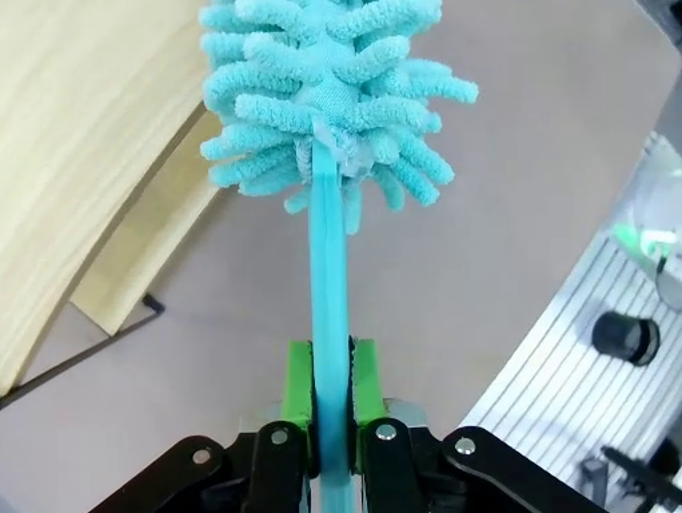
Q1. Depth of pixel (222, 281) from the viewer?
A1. about 0.553 m

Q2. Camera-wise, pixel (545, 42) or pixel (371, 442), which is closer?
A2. pixel (371, 442)

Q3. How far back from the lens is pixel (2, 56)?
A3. about 0.195 m

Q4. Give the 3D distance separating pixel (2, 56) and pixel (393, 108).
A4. about 0.218 m

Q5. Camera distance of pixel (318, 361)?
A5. about 0.129 m

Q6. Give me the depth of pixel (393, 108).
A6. about 0.116 m

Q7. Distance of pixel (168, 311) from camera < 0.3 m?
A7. no

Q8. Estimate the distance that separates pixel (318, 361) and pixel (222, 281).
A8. about 0.444 m

